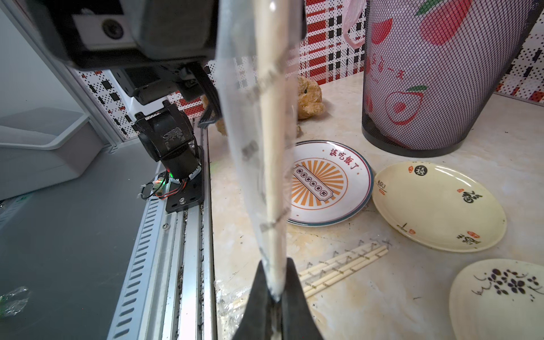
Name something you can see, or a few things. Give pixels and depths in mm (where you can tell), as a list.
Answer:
- counter (397, 294): 215 mm
- packaging (241, 153)

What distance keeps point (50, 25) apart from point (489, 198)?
429 millimetres

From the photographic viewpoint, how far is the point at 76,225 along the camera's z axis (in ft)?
1.262

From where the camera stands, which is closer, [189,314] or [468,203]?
[189,314]

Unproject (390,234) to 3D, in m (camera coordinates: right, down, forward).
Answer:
(0.161, 0.086, 0.263)

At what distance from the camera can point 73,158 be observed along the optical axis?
1.645 feet

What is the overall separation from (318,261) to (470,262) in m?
0.176

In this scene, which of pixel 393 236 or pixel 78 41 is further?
pixel 393 236

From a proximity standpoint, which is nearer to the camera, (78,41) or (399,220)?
(78,41)

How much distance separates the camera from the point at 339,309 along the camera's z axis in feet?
0.698

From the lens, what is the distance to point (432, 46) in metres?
0.254

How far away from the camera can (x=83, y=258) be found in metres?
0.324

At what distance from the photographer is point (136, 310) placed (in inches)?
9.77

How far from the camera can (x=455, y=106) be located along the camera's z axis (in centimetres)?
29.7

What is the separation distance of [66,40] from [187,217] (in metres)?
0.328

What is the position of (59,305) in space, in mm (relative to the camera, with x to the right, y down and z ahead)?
(-309, 185, 273)

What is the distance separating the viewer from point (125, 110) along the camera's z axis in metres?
0.605

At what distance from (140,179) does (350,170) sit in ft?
1.561
